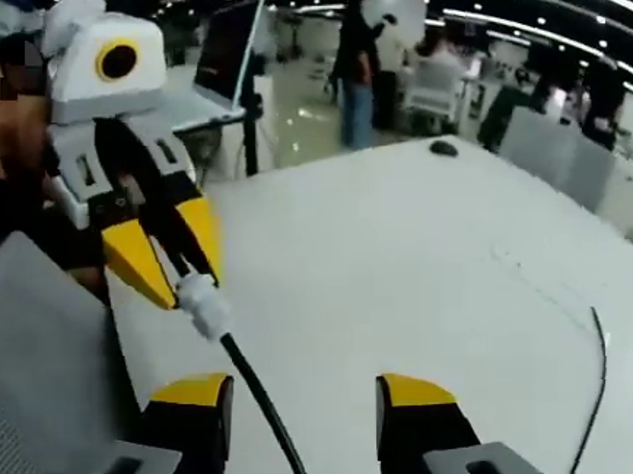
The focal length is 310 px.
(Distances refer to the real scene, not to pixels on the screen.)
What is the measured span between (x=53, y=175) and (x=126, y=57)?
84mm

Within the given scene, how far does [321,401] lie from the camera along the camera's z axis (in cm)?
28.3

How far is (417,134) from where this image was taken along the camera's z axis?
10.996ft

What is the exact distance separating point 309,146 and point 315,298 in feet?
9.11

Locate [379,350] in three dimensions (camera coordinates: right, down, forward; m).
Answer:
(0.075, 0.132, 0.339)

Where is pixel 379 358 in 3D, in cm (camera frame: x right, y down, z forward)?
(7.4, 13.8, 33.0)

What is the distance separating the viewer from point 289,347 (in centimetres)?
33.3

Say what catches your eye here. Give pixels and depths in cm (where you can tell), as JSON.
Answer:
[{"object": "gland", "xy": [202, 301], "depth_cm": 12.7}, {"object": "cable", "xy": [276, 420]}]

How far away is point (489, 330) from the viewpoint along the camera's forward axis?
368 mm

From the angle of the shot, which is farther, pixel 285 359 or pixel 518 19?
pixel 518 19

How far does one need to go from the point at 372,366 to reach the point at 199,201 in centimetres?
26.1

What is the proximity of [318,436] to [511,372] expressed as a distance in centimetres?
25.4

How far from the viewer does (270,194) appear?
1.970 feet

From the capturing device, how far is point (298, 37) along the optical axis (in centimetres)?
476.6

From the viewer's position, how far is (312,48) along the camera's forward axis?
4.87m

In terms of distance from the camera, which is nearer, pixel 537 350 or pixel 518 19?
pixel 537 350

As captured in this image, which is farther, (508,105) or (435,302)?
(508,105)

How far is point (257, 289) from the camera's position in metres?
0.40
